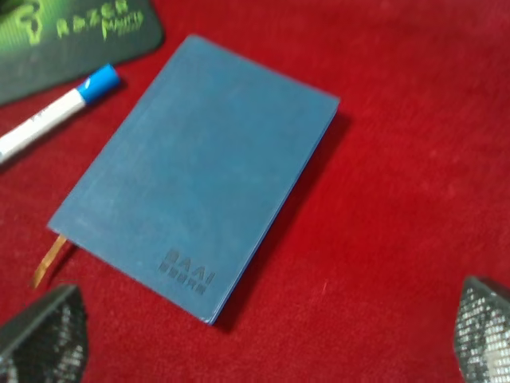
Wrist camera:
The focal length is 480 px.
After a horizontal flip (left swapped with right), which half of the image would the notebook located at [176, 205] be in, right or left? right
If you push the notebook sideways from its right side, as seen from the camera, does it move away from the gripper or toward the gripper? away from the gripper
